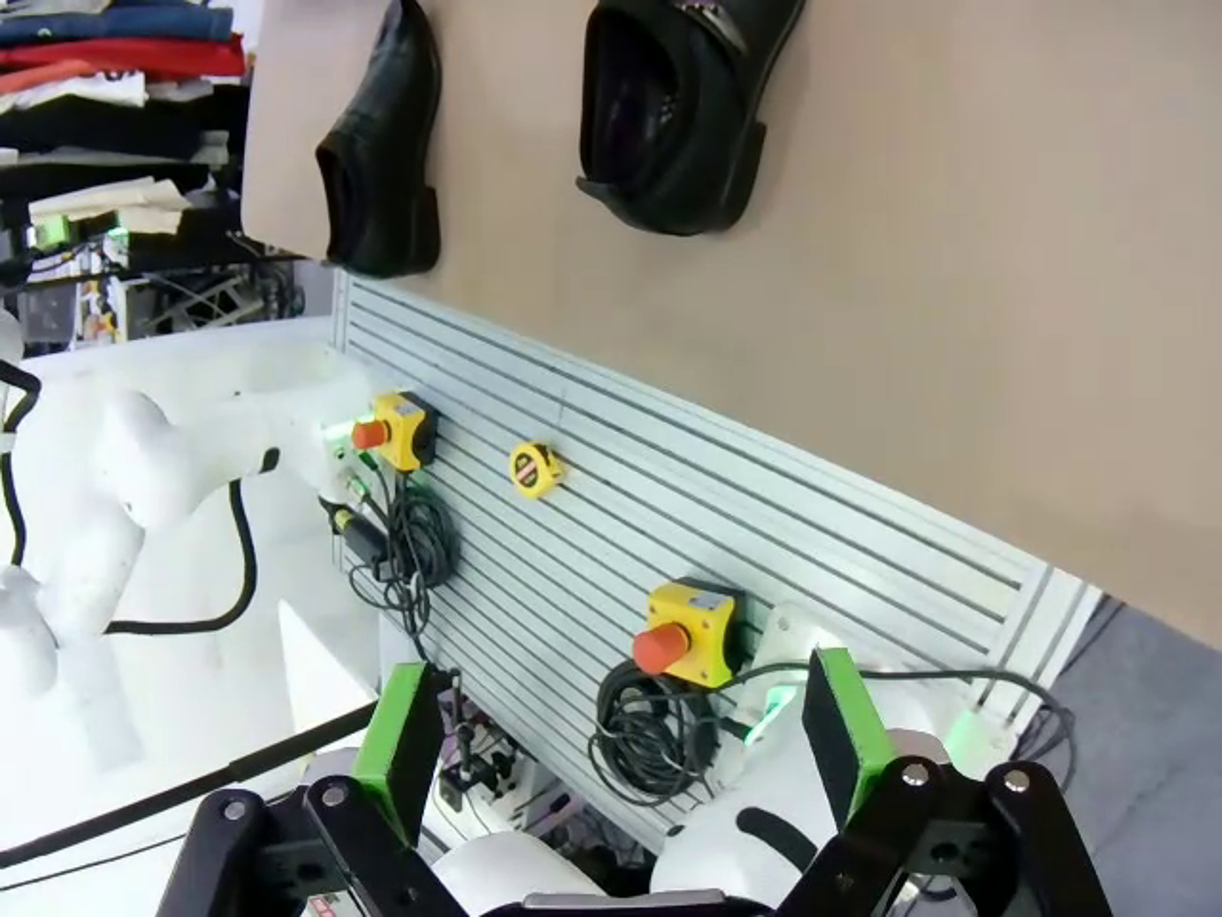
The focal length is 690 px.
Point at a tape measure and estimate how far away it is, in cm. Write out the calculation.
Position in the image: (537, 469)
Endpoints: (536, 444), (536, 497)
Span in the image = 497 - 444 = 53 px
Actual span ~ 5.8 cm
Distance from the camera = focal length * actual span / span in the image = 690 * 5.8 / 53 = 75.5 cm
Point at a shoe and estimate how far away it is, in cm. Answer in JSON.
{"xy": [371, 157], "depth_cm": 50.5}
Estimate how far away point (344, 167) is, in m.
0.510
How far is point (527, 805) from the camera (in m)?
0.944
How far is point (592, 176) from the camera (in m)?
0.344
